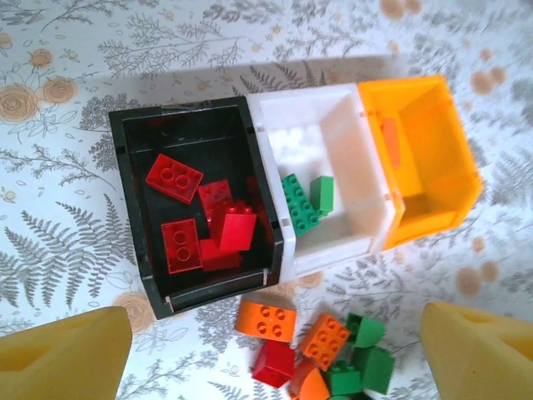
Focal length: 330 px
Shifting the small orange brick at [322, 343] which way, right or left in the camera view, would widen the horizontal gap between it and the red lego at [171, 177]? right
Does the right side of the frame lie nearer to the red lego at [171, 177] than the left side does? no
If you rotated this photo by 180 degrees, would the small orange brick at [322, 343] be the higher of the two, compared with the red lego at [171, 177]? yes
